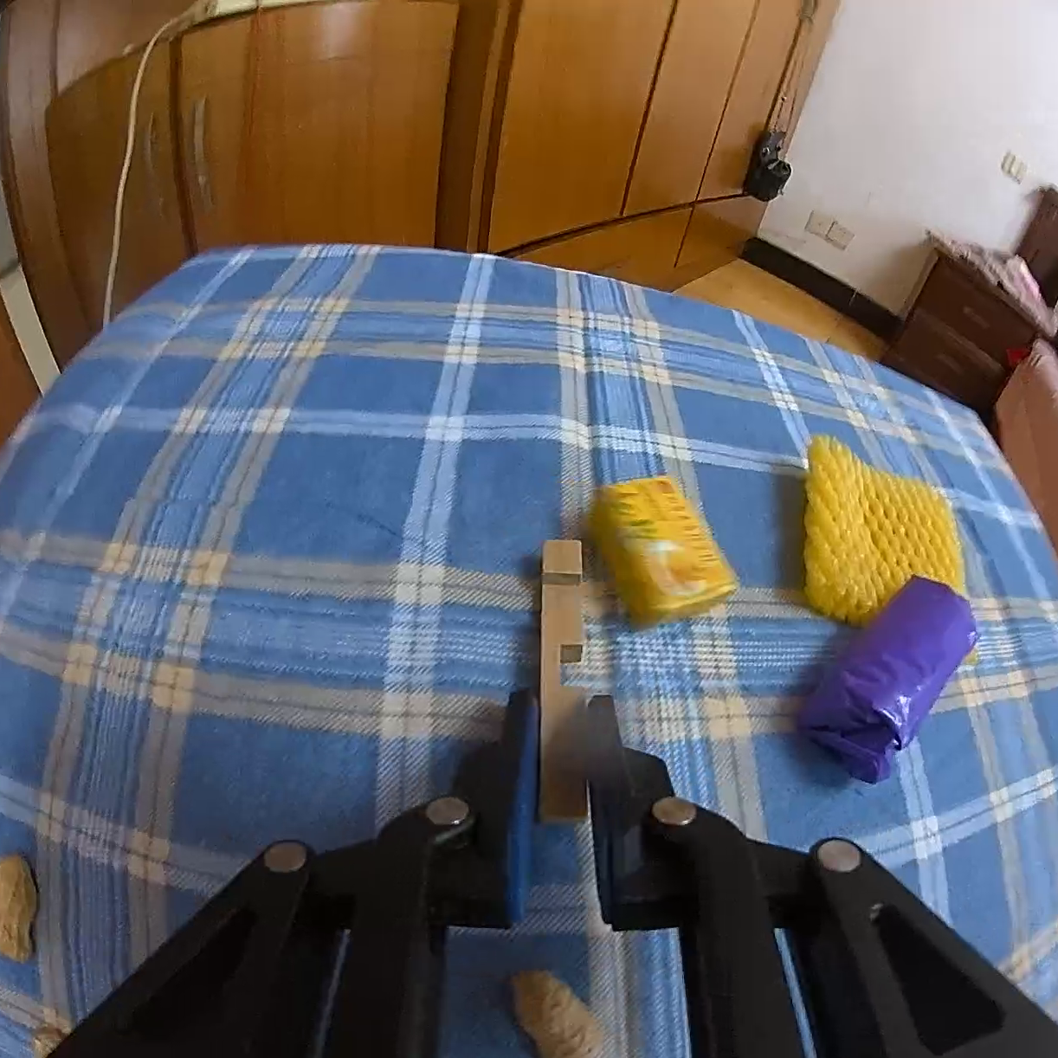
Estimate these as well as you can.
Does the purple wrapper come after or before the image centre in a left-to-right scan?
after

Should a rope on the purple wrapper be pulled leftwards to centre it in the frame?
yes

